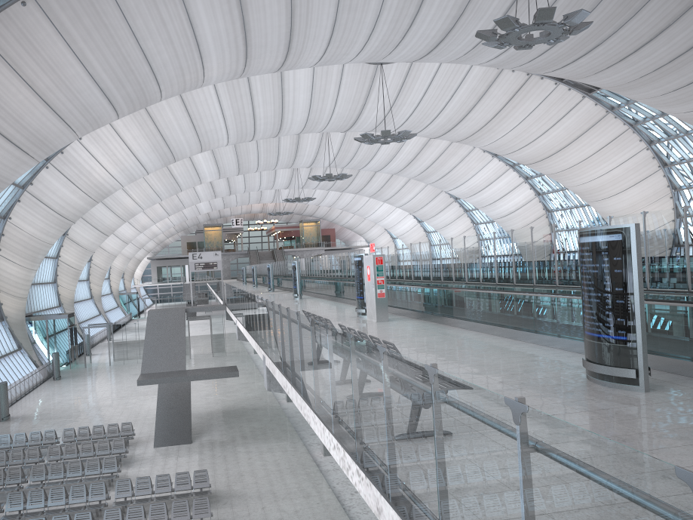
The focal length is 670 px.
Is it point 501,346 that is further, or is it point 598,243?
point 501,346

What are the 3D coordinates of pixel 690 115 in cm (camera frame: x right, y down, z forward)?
(1935, -815, 3806)

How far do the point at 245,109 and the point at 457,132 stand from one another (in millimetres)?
16982

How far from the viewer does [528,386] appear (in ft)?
26.8

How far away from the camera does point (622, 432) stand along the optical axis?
593cm

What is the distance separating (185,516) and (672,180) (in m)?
46.0

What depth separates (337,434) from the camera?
6160 millimetres

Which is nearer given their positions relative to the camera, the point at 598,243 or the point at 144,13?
the point at 598,243

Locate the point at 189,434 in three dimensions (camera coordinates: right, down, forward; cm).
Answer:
(-621, 690, 2632)

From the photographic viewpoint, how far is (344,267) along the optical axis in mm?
34467

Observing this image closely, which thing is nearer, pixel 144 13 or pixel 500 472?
pixel 500 472

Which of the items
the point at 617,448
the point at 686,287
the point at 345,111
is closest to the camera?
the point at 617,448

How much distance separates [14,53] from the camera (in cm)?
2343

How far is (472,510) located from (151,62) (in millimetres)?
26998

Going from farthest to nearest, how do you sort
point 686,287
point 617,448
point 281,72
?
point 281,72, point 686,287, point 617,448

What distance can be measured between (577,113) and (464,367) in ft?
140

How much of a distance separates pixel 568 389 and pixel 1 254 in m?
42.3

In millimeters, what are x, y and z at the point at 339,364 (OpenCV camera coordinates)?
(-60, 915, 5874)

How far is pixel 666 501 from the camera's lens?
1.77 meters

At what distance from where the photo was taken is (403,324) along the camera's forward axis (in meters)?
16.8

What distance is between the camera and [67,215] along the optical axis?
147 feet

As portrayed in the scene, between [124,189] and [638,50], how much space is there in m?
43.9

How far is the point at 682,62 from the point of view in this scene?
3321 cm
